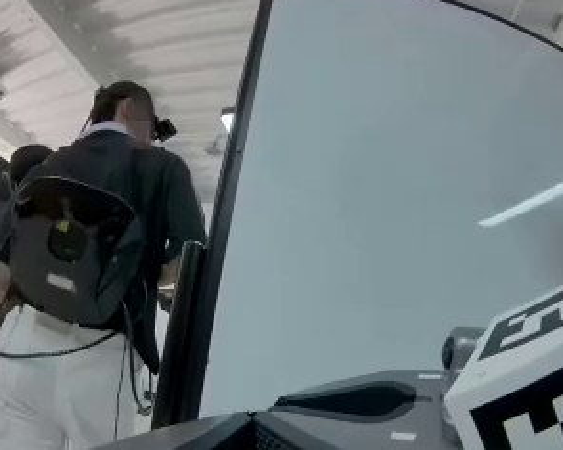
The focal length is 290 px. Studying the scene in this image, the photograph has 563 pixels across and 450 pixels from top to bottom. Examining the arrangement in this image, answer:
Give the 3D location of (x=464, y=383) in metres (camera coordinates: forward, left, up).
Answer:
(0.081, -0.064, -0.051)

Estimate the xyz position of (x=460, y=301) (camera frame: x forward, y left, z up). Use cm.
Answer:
(26.3, -18.1, -7.0)

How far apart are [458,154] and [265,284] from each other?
0.912 ft

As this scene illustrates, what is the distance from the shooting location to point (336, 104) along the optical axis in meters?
0.351

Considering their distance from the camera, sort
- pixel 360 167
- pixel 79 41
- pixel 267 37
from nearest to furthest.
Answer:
pixel 360 167, pixel 267 37, pixel 79 41

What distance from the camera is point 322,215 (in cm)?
29.3

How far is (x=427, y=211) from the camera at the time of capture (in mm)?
299

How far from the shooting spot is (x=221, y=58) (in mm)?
1969

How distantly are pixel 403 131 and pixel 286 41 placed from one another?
21.2cm

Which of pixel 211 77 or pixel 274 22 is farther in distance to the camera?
pixel 211 77

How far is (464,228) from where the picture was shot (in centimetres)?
29.3

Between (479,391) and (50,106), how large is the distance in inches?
135.63

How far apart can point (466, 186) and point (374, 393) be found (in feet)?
0.865

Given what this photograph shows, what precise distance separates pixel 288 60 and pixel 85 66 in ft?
7.239

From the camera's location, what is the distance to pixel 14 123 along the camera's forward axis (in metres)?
2.443

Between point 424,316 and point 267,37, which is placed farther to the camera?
point 267,37

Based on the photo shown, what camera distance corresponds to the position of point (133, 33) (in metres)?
1.737

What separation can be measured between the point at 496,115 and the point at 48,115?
11.507 feet

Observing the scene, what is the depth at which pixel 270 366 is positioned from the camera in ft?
0.771

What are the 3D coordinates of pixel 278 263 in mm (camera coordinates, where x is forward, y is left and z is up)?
(273, 2, -36)

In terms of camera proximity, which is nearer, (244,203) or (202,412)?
(202,412)

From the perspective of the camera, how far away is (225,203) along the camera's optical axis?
0.968 ft

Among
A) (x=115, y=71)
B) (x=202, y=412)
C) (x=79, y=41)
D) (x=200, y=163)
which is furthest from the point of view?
(x=200, y=163)
